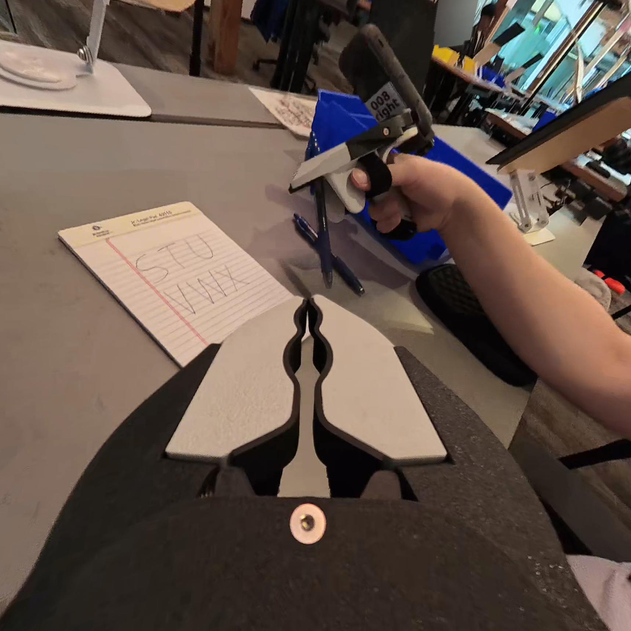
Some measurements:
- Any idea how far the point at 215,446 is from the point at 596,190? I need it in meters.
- 1.98 meters
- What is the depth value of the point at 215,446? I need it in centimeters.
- 6 centimeters
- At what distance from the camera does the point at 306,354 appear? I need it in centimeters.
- 26 centimeters
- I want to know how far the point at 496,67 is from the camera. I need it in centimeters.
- 452 centimeters
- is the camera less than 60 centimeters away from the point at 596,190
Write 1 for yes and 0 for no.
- 0
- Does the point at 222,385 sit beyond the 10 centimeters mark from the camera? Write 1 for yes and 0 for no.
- 0
